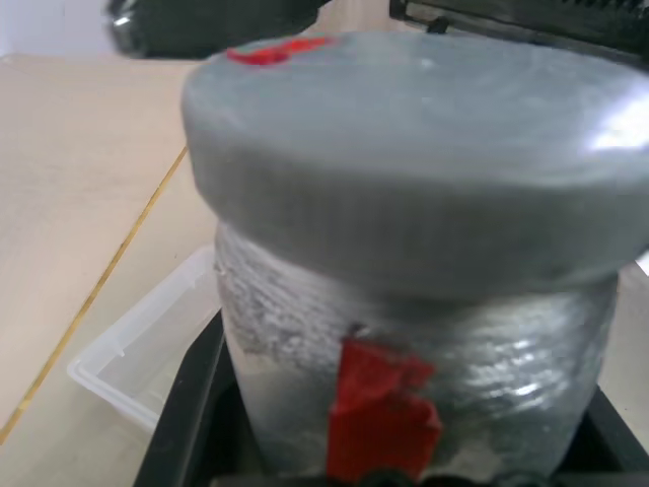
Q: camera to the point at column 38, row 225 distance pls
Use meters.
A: 0.315
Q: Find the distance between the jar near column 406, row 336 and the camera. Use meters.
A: 0.051
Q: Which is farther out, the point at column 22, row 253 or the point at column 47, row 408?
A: point at column 22, row 253
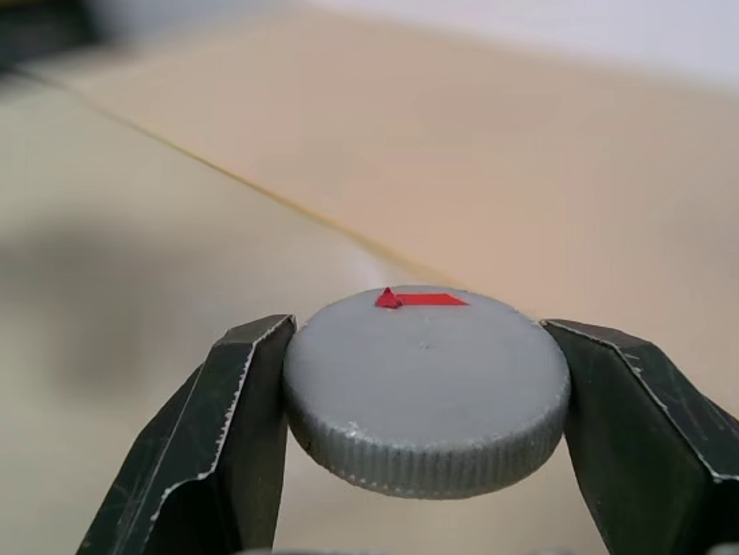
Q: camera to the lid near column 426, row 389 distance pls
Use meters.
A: 0.080
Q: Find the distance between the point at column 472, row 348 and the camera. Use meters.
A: 0.089
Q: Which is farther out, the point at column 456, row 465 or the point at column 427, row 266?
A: point at column 427, row 266
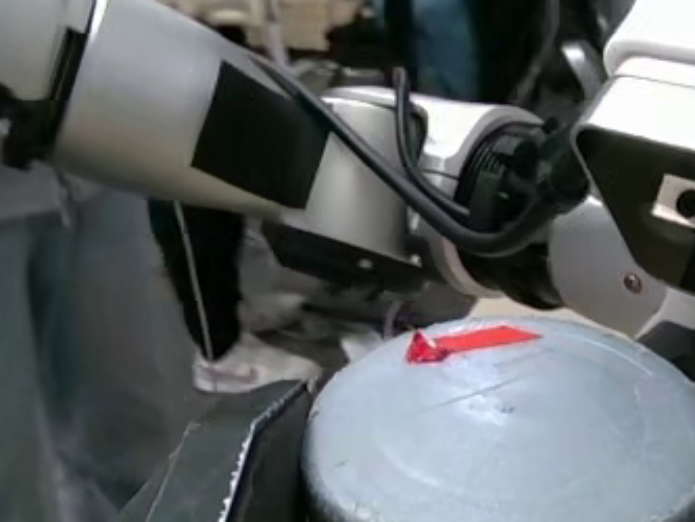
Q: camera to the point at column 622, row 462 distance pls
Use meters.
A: 0.080
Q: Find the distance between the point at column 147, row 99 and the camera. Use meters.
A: 0.273
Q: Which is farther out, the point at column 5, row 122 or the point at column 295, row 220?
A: point at column 295, row 220
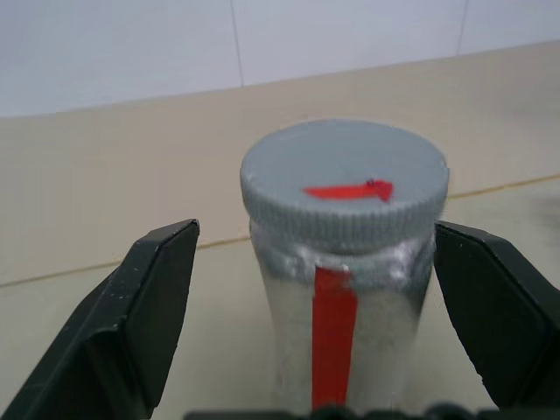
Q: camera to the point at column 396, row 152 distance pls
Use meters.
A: 0.073
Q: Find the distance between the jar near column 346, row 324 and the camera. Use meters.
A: 0.069
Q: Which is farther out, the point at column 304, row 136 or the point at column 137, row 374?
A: point at column 304, row 136
